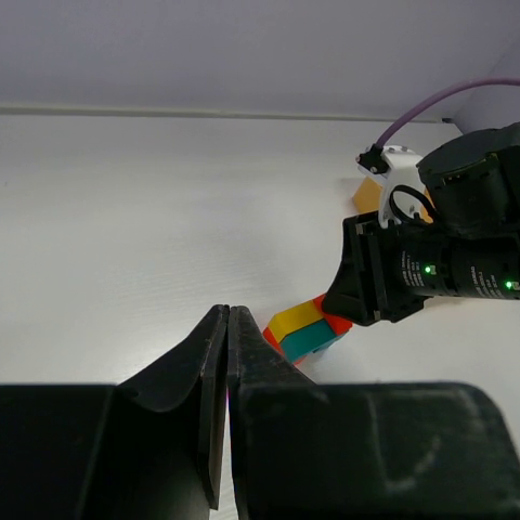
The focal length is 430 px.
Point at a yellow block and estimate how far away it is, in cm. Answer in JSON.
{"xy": [302, 314], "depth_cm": 46.1}
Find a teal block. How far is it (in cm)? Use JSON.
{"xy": [317, 336], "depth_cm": 45.2}
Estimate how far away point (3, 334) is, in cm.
41.6
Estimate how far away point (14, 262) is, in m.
0.463
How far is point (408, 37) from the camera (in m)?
0.748
